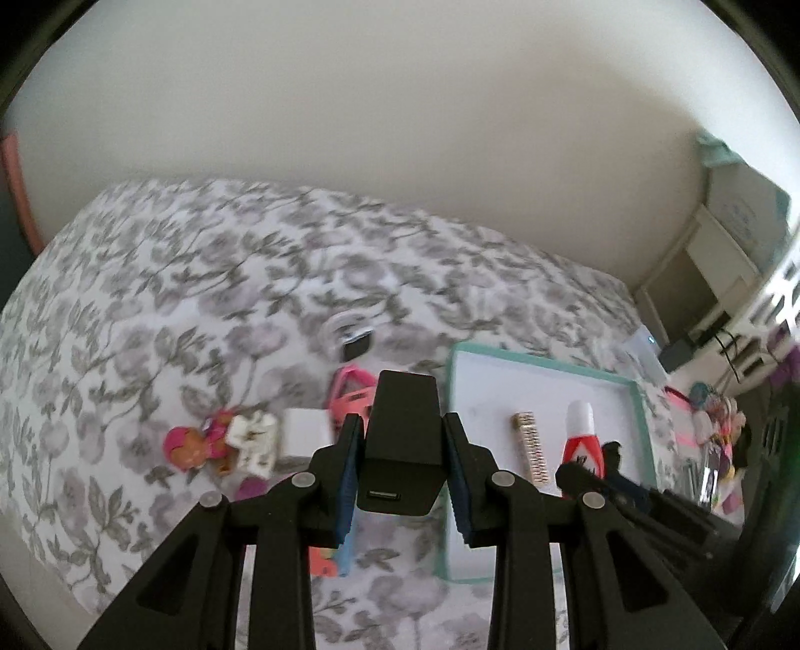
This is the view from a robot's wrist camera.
(1) If this photo were flipped left-to-right, would the black charger appear to the right or left of the doll? Answer in JSON.
Solution: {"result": "left"}
(2) Which image half, right or left, should the arm drop a lid in so it shares a side with the doll? Answer in JSON.
Solution: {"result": "left"}
(3) In a re-render with exponential distance fog, which would show weaker contrast, the doll or the black charger? Answer in JSON.
Solution: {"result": "the doll"}
(4) With depth measured from the camera, does `depth(the black charger) > depth(the doll)` hold? Answer in JSON.
Solution: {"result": "no"}
